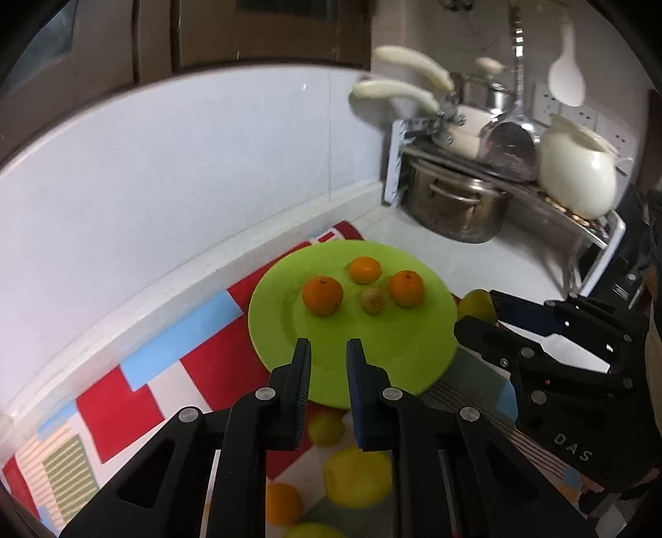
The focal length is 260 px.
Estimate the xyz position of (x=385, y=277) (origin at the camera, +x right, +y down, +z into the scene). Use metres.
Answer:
(0.070, -0.005, 0.302)

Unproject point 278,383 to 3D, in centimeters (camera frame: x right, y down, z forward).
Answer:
(-1.7, 3.6, 8.3)

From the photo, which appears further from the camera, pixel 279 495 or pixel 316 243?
pixel 316 243

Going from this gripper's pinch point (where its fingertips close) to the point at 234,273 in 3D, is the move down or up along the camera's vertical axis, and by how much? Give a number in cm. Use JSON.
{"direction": "up", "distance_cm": 4.4}

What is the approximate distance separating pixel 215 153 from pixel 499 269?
0.412m

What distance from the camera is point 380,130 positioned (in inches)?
14.58

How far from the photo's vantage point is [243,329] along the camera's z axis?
10.01 inches

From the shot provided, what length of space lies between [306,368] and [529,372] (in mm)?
96

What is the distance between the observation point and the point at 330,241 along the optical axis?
33.6cm

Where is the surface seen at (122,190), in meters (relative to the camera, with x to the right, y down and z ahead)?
(-0.176, -0.078, 0.155)

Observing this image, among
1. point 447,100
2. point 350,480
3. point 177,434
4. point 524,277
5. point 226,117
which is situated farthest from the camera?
point 524,277

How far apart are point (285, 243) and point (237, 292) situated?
0.091 m

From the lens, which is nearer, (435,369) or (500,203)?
(435,369)

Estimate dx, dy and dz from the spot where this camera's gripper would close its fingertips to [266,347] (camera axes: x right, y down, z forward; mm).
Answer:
(-56, 26, 91)

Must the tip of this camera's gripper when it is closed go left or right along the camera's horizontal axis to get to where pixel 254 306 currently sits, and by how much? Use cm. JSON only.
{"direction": "left", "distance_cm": 7.6}

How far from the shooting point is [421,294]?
10.21 inches

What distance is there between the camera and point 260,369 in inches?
8.79

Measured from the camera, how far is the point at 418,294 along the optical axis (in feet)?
0.843

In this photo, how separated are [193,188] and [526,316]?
0.288 m

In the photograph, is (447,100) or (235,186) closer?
(235,186)

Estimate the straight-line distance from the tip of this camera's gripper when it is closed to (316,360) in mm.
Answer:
104

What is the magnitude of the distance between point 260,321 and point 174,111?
21.7 centimetres

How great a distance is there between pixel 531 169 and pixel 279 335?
399mm

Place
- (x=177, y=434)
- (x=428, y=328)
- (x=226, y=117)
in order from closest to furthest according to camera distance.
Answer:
(x=177, y=434)
(x=226, y=117)
(x=428, y=328)

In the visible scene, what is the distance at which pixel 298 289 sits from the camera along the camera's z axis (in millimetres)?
287

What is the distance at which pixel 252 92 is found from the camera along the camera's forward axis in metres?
0.196

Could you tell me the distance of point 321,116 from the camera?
27.5 centimetres
